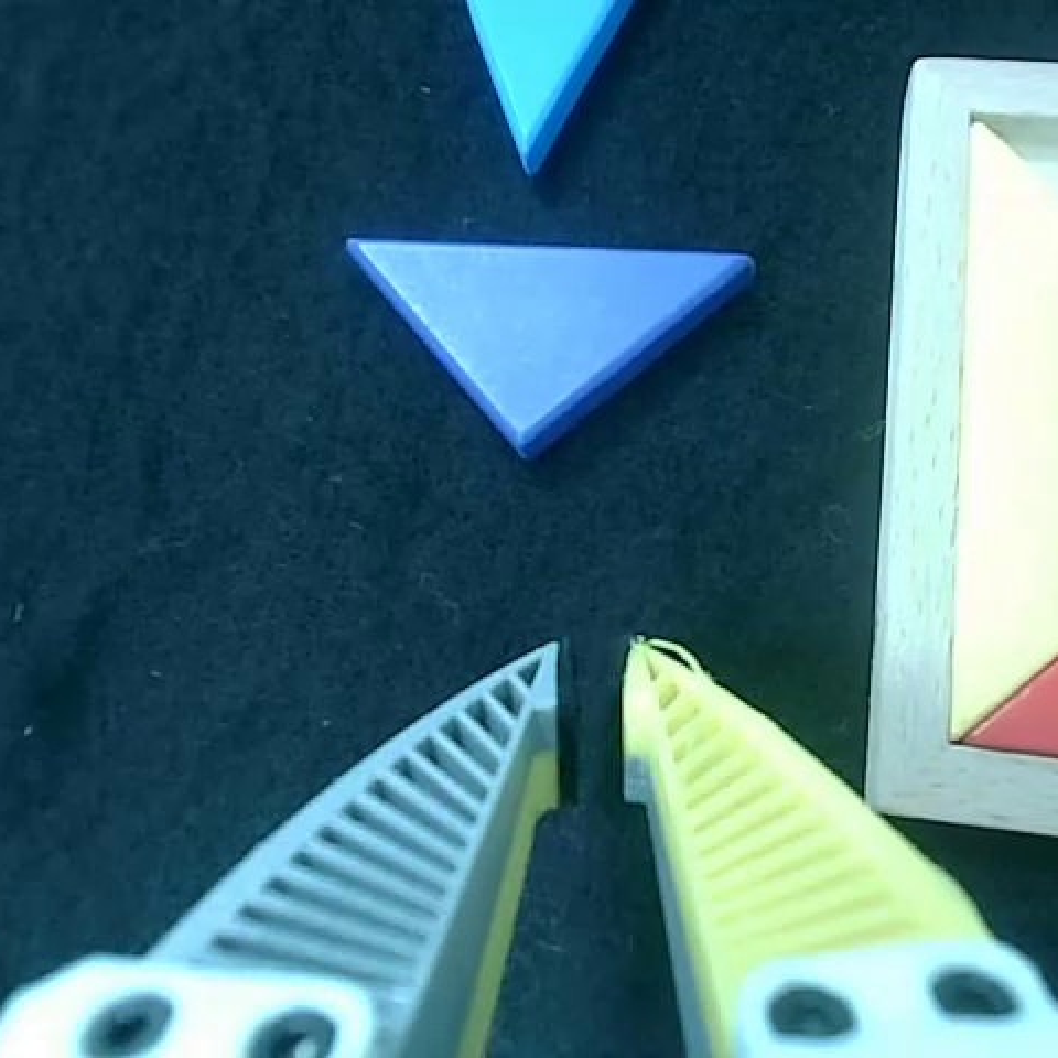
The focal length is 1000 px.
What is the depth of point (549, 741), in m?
0.122
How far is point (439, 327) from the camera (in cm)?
15.6
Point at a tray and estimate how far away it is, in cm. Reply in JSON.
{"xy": [907, 441], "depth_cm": 15.0}
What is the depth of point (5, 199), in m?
0.179
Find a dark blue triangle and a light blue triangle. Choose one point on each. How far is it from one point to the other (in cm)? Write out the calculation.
Dark blue triangle: pixel (543, 325), depth ≈ 15.4 cm
Light blue triangle: pixel (547, 62), depth ≈ 17.0 cm
Gap in the image plane ≈ 4.7 cm
Depth gap = 17.0 - 15.4 = 1.6 cm
Total distance = √(gap in the image plane² + depth gap²) = √(4.7² + 1.6²) = 5.0 cm
